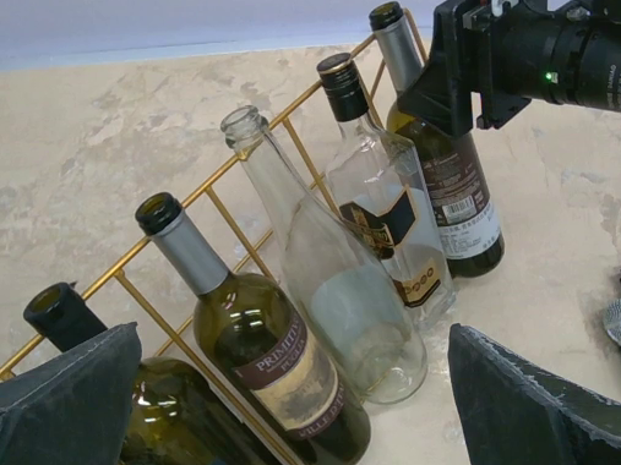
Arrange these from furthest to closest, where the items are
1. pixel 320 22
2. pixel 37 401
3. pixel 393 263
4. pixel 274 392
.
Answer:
1. pixel 320 22
2. pixel 393 263
3. pixel 274 392
4. pixel 37 401

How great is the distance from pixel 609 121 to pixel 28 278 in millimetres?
765

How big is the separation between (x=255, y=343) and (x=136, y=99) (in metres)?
0.404

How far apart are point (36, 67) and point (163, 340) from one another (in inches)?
14.92

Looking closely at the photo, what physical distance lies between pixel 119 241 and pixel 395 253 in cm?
29.5

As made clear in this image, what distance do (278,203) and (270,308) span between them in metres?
0.078

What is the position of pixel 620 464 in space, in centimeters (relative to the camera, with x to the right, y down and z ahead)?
(3.8, 2.8, 6.2)

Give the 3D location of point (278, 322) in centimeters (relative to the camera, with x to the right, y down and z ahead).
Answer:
(-2.2, 6.4, 37.1)

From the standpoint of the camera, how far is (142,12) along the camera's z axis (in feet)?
2.138

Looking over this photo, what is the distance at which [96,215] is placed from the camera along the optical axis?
57.2 cm

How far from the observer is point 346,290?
43.3 centimetres

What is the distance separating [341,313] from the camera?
0.437m

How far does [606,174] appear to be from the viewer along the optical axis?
2.280 feet

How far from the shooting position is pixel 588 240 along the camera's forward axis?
0.645 meters

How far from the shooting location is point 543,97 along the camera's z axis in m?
0.352

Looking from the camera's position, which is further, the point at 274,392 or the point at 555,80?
the point at 274,392

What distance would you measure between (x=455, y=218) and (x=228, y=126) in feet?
0.836

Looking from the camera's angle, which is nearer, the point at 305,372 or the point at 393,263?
the point at 305,372

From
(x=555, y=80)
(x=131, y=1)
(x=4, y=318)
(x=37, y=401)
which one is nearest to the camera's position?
(x=37, y=401)

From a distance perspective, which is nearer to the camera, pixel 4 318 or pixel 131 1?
pixel 4 318

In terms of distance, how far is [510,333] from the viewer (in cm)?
57.9

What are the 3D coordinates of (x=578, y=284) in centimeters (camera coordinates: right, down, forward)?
(32.0, 6.2, 61.7)

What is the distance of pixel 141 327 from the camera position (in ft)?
1.730
